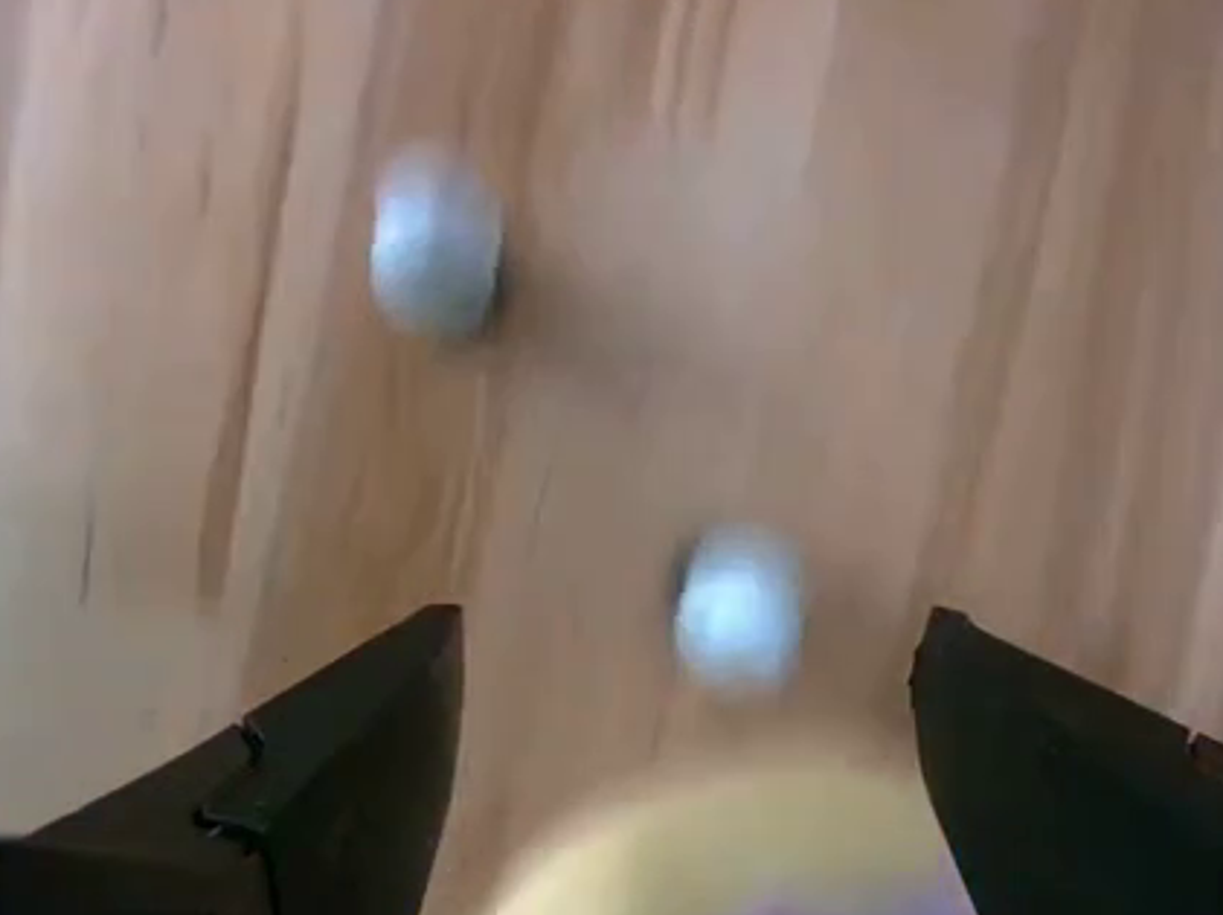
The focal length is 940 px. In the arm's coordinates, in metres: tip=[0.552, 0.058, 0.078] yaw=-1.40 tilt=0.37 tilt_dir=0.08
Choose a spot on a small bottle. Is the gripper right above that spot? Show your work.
Small bottle: pixel (736, 605)
Spot straight below the gripper: (686, 635)
Error right in the picture ≈ 0.006 m
Error up in the picture ≈ 0.005 m
Picture right, in the arm's axes = (cos(yaw), sin(yaw)) = (cos(-1.40), sin(-1.40)) = (0.170, -0.985)
Picture up, in the arm's axes = (-sin(yaw), cos(yaw)) = (0.985, 0.170)
Move = error right × picture right + error up × picture up = 0.006 × (0.170, -0.985) + 0.005 × (0.985, 0.170) = (0.006, -0.005) m
Target = tip + move = (0.552, 0.058) + (0.006, -0.005) = (0.558, 0.053) m
Length of the move = √(0.006² + (-0.005)²) = 0.008 m
Lined up (within 0.02 m)? 0.008 < 0.02, so yes
